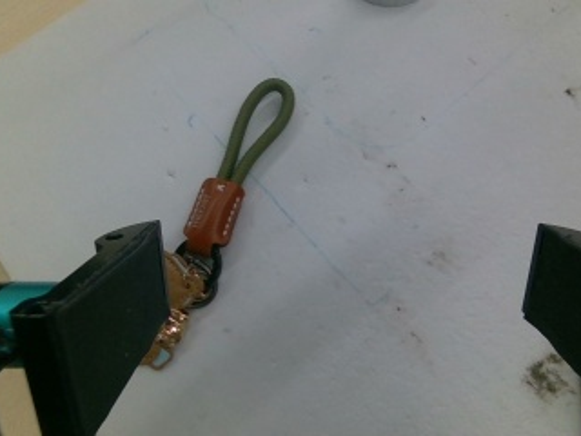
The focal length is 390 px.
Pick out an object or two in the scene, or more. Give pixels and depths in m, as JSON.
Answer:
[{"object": "orange-brown sleeve", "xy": [215, 211], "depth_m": 0.196}]

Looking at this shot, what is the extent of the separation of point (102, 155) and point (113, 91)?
1.61 inches

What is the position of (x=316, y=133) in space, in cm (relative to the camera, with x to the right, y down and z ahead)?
(1.5, -4.7, 22.0)

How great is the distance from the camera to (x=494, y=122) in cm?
21.5

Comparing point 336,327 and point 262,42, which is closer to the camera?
point 336,327

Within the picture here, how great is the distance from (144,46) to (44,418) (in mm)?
232

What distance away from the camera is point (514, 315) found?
18.7 centimetres

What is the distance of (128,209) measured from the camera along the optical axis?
21.4cm

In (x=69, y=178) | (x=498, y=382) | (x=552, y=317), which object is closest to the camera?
(x=552, y=317)

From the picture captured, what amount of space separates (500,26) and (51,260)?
0.289m

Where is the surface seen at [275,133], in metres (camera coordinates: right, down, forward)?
(-0.008, -0.046, 0.214)

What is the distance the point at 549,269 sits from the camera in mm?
90

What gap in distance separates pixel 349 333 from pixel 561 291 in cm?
11.5

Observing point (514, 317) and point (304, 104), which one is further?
point (304, 104)

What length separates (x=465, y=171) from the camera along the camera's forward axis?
0.683 feet

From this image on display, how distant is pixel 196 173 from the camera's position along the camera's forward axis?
8.55 inches

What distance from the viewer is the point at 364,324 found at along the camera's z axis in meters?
0.190

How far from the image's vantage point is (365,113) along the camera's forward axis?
22.1cm
